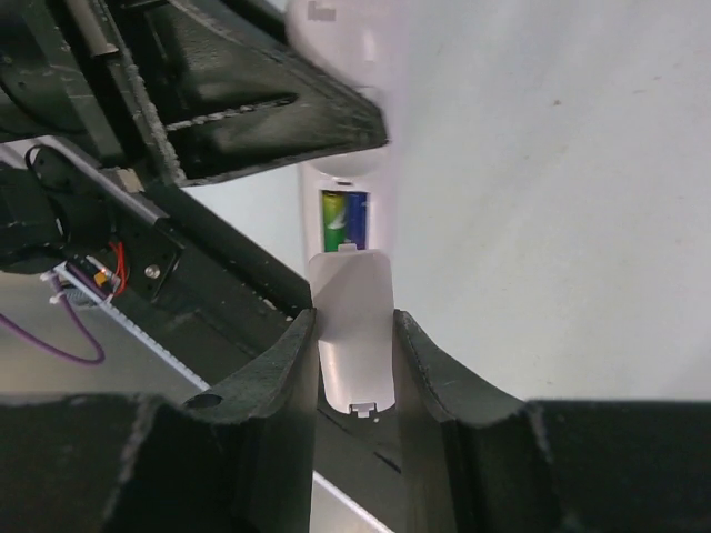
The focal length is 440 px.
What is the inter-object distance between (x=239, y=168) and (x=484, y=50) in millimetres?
273

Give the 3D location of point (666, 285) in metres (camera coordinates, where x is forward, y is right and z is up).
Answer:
(0.344, 0.244, -0.013)

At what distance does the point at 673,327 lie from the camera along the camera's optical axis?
346 millimetres

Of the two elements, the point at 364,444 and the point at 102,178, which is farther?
the point at 102,178

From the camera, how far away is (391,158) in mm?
185

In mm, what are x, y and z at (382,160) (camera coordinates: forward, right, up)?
(182, 9, 46)

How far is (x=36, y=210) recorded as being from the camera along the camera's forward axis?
354 millimetres

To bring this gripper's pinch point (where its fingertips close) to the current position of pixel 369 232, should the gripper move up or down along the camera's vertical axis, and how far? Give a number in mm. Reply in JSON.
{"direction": "up", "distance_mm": 34}

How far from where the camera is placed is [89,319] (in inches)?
19.45

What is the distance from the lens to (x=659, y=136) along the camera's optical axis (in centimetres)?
33.0

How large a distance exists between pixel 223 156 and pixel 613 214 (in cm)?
31.1

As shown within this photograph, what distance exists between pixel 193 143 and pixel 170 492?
0.508 feet

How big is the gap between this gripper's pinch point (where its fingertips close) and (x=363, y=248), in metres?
0.061

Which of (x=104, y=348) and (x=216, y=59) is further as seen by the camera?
(x=104, y=348)

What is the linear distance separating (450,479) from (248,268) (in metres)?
0.405

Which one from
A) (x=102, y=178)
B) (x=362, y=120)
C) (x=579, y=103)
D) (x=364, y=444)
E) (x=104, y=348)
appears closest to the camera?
(x=362, y=120)

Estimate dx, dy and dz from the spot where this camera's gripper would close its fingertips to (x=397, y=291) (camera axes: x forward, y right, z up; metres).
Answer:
(0.252, 0.035, -0.003)

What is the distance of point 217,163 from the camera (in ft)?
0.568

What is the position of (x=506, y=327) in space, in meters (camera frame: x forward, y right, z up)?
(0.381, 0.128, -0.051)

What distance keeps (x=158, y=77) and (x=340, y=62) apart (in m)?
0.065

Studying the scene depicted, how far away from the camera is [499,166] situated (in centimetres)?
36.2

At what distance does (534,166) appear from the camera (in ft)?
1.167

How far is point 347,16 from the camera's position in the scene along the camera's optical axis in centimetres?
15.0

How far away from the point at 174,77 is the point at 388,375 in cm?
13.2

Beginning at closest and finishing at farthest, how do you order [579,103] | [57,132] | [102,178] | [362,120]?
[362,120] < [57,132] < [579,103] < [102,178]

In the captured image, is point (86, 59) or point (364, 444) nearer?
point (86, 59)

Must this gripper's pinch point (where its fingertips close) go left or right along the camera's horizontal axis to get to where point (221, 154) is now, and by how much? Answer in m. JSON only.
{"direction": "left", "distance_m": 0.054}
